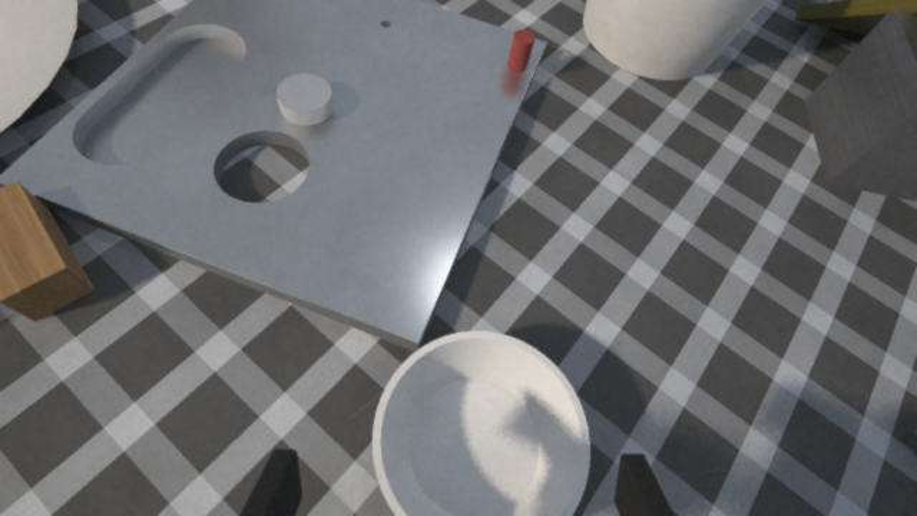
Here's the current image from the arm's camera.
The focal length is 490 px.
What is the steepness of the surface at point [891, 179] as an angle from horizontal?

90 deg

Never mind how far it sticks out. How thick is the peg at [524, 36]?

1.2 centimeters

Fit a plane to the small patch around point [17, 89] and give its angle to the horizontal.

10 deg

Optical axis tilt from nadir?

29 deg

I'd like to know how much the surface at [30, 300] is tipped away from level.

90 deg

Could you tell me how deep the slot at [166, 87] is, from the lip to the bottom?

0.9 centimeters

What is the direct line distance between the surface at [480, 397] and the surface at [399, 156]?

12.7 centimeters

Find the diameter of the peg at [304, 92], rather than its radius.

2.8 centimeters

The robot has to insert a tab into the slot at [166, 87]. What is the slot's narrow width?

4.7 centimeters

